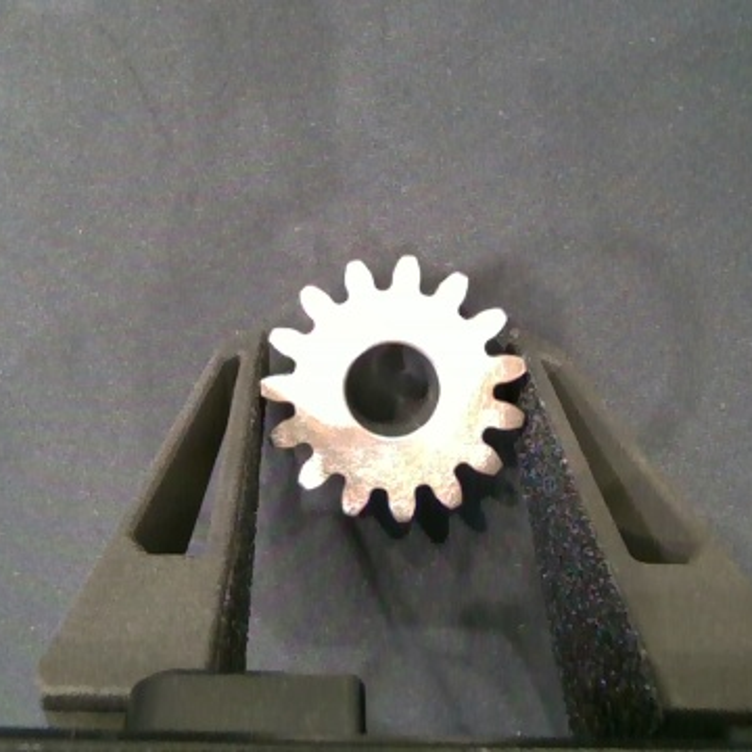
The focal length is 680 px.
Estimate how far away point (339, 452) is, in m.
0.110
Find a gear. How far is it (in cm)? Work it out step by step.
Pixel: (395, 445)
Endpoints: (295, 409), (520, 360)
Size in the image = √((520 − 295)² + (409 − 360)²) = 230 px
True size ≈ 3.7 cm
Depth = focal length × true size / size in the image = 680 × 3.7 / 230 = 10.9 cm
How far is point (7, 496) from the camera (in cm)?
13.7
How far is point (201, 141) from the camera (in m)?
0.131
